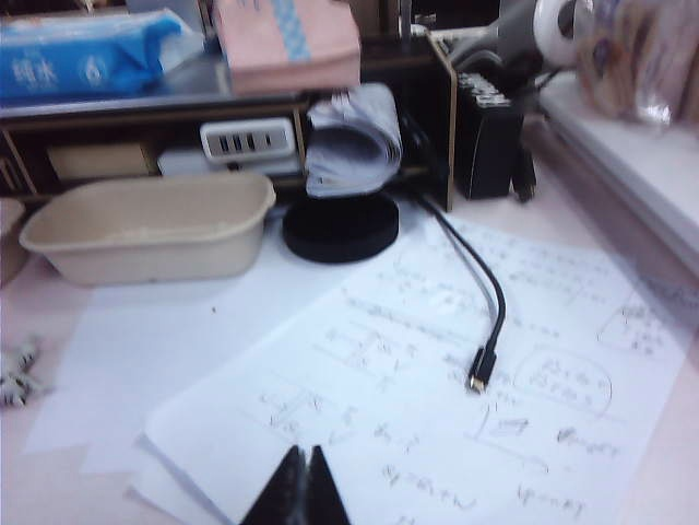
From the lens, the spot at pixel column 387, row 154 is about 394 millimetres away.
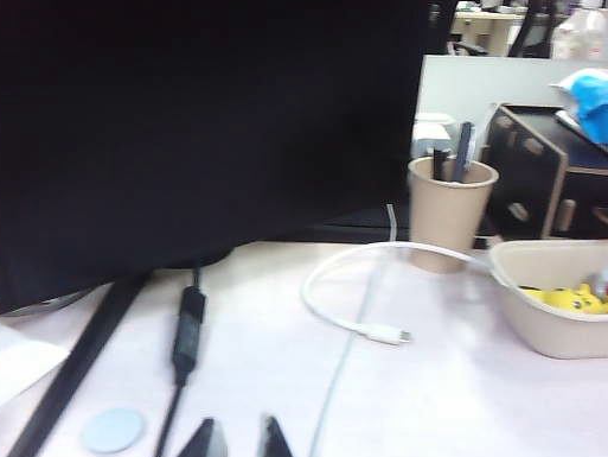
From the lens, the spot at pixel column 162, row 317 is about 420 millimetres away.
